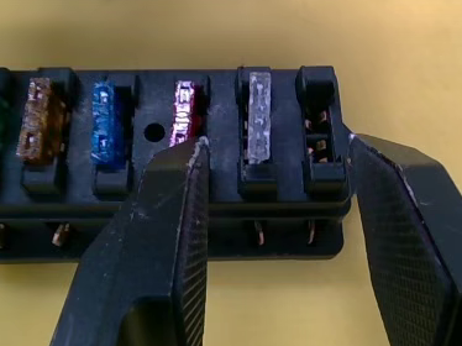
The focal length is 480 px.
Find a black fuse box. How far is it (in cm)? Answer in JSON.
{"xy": [279, 206], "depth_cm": 11.0}
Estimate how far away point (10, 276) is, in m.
0.12
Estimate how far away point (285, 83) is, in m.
0.12
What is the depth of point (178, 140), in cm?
10.9
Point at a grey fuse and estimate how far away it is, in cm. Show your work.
Pixel: (257, 151)
Endpoints: (258, 162), (259, 72)
Size in the image = sqrt((259 - 258)^2 + (162 - 72)^2) = 90 px
Real size ≈ 2.1 cm
Depth = focal length * real size / size in the image = 480 * 2.1 / 90 = 11.2 cm
